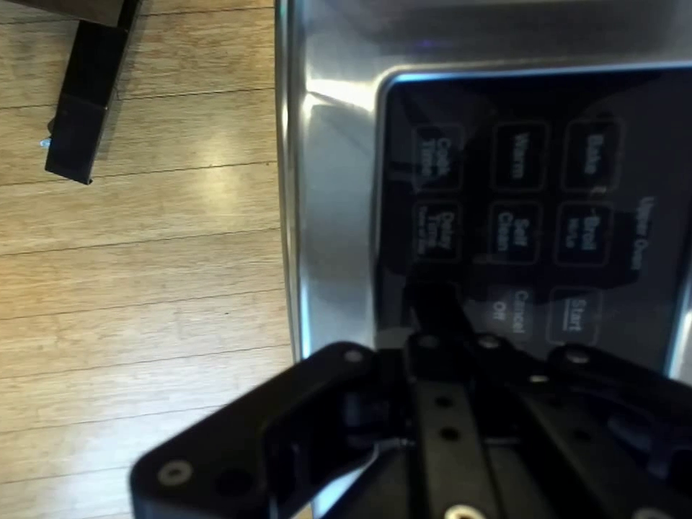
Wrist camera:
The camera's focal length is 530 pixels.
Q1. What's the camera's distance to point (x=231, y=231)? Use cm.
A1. approximately 109.0 centimeters

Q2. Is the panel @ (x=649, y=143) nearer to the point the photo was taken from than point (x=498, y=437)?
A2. no

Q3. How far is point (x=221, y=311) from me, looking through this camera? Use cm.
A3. approximately 115.5 centimeters

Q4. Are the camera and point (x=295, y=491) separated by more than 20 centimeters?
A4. no

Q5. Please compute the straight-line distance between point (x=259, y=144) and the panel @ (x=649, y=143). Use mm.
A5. approximately 944 millimeters

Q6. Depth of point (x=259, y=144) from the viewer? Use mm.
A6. approximately 1032 millimeters

